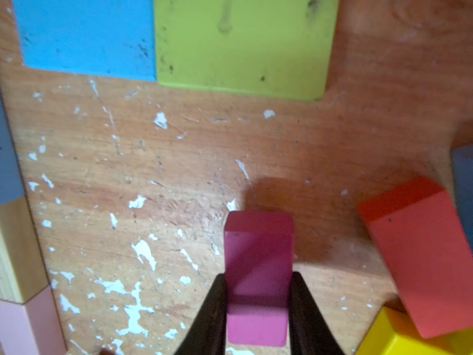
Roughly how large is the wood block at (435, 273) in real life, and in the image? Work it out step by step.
Actual span ~ 6.3 cm
Endpoints: (396, 187), (461, 329)
Span in pixels = sqrt((461 - 396)**2 + (329 - 187)**2) = 156 px
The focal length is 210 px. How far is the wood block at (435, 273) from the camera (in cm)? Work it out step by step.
Depth = focal length * actual span / span in pixels = 210 * 6.3 / 156 = 8.5 cm
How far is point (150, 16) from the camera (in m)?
0.074
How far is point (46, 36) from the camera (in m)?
0.081
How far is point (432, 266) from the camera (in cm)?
8.2
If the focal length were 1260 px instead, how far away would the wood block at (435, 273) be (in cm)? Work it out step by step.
Depth = focal length * actual span / span in pixels = 1260 * 6.3 / 156 = 50.9 cm
